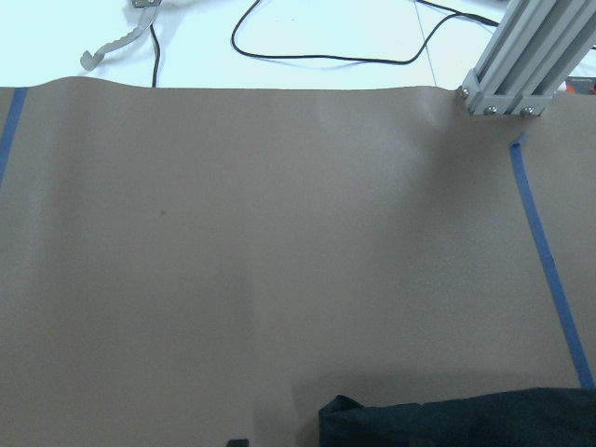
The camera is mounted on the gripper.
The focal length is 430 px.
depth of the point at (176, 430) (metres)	0.250
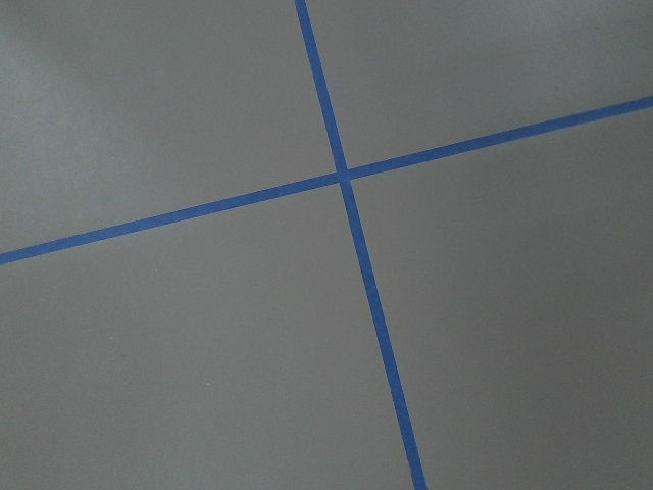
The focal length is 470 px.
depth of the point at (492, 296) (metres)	0.403
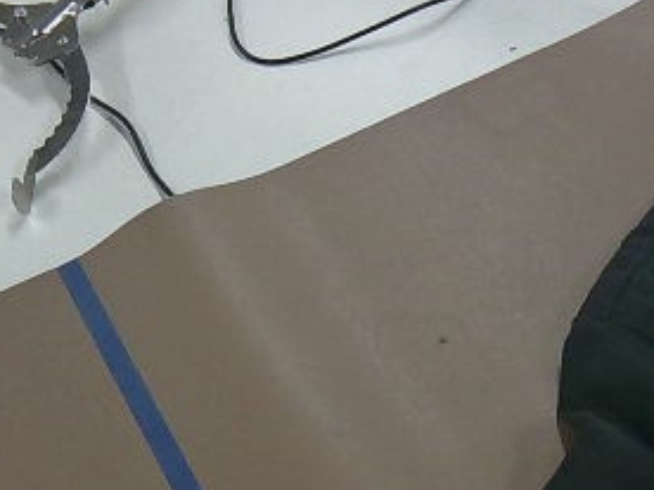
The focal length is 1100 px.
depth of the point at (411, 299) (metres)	0.465
